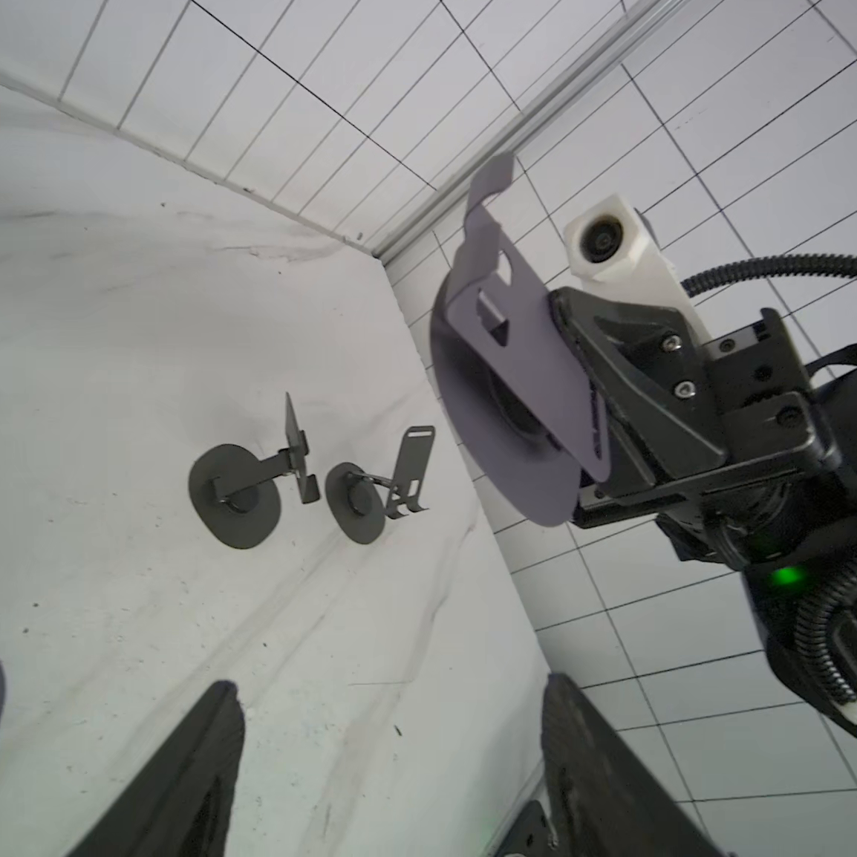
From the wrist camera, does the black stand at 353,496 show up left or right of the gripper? left
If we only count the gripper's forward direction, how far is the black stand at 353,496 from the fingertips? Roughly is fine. roughly 36 centimetres
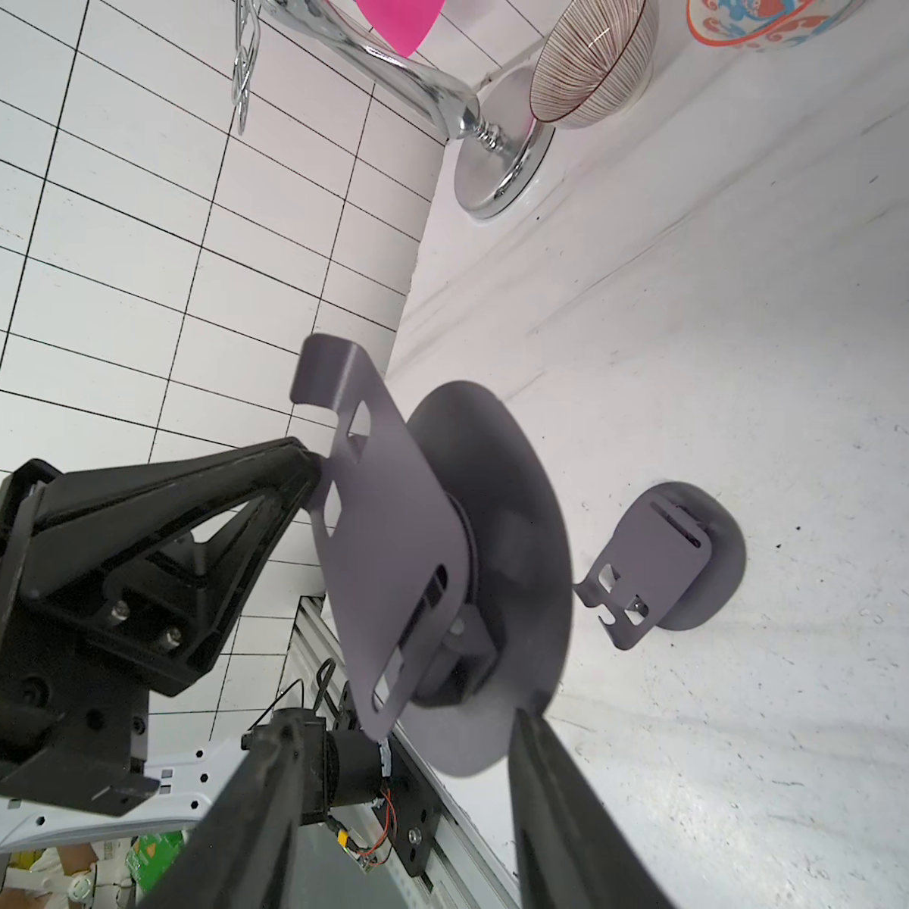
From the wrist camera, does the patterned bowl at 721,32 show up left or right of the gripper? right
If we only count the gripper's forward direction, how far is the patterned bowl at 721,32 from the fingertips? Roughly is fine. roughly 35 centimetres
